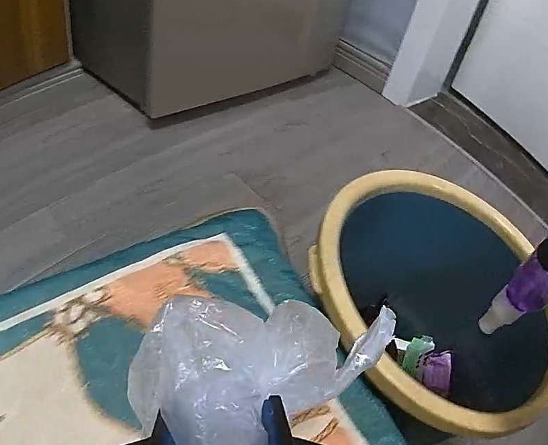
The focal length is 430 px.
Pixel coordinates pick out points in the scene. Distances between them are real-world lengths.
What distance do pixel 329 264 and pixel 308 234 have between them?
1.308ft

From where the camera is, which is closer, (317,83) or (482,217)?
(482,217)

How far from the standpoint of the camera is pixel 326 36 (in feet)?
3.31

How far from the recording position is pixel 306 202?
75.9 centimetres

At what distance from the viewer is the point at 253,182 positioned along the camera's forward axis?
0.77 meters

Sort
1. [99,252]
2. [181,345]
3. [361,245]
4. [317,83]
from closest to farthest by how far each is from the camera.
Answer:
[181,345] < [361,245] < [99,252] < [317,83]

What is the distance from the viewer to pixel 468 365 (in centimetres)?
45.5

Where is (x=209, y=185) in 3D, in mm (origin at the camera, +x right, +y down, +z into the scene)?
(-111, -66, 736)

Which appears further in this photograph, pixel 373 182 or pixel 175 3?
pixel 175 3

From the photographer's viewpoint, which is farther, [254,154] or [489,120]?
[489,120]

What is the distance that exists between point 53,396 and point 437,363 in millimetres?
411

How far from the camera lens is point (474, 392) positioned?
1.384 ft

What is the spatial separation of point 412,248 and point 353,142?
509 mm

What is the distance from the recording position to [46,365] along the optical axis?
9.62 inches

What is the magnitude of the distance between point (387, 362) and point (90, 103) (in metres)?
0.83

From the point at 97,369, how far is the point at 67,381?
0.073 feet

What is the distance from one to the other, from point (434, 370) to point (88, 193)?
590mm

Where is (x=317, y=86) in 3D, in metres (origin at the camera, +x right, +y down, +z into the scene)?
(0.117, -0.359, 1.076)

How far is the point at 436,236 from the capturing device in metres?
0.45

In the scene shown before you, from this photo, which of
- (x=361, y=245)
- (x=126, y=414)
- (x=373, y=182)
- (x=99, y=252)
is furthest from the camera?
(x=99, y=252)

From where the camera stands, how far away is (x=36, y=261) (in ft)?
1.84

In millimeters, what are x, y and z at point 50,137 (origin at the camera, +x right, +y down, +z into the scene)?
(-434, -188, 755)

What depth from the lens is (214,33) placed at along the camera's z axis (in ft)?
2.46
